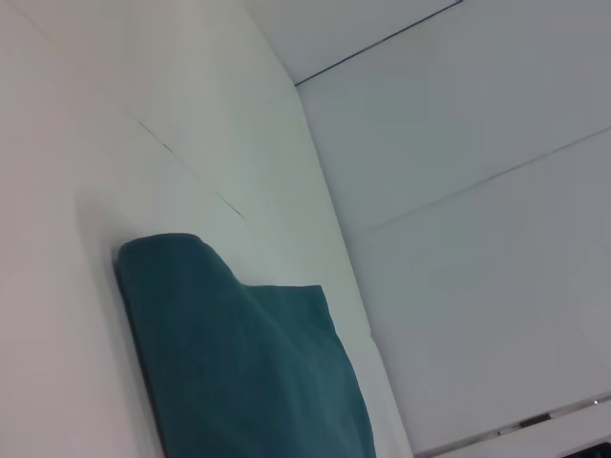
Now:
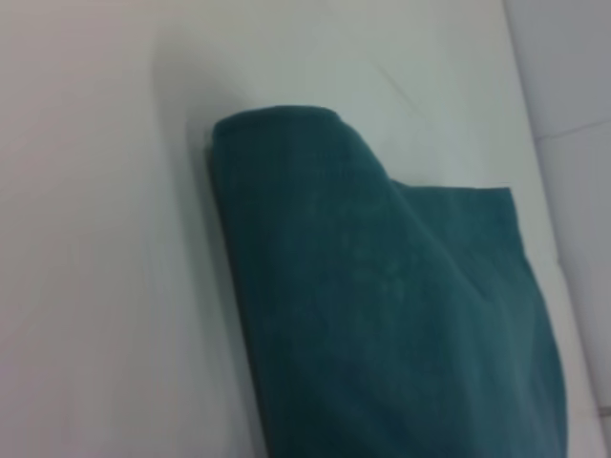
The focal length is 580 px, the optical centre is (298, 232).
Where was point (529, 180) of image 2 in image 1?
[342, 271]
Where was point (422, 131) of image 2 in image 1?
[255, 238]
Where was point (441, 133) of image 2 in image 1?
[270, 238]
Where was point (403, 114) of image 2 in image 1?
[240, 226]
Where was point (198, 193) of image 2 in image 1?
[110, 289]
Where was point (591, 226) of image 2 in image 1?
[393, 305]
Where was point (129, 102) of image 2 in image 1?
[65, 233]
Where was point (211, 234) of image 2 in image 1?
[120, 315]
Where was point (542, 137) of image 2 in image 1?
[351, 237]
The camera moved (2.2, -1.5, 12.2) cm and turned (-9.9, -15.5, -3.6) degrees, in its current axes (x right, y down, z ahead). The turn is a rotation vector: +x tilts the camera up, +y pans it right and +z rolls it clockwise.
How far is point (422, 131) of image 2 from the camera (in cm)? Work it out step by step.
Same point in image 1: (255, 238)
Lens distortion: small
Corrected for the turn = (255, 238) rotated by (9.9, 15.5, 3.6) degrees = (417, 138)
Shift in y = 138 - 131 = 7 px, too small to triangulate
Depth ≈ 43.6 cm
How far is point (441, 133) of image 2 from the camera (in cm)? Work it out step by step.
Same point in image 1: (270, 238)
Lens distortion: small
Corrected for the turn = (270, 238) rotated by (9.9, 15.5, 3.6) degrees = (433, 139)
Shift in x = 433 - 441 = -8 px, too small to triangulate
Depth ≈ 47.9 cm
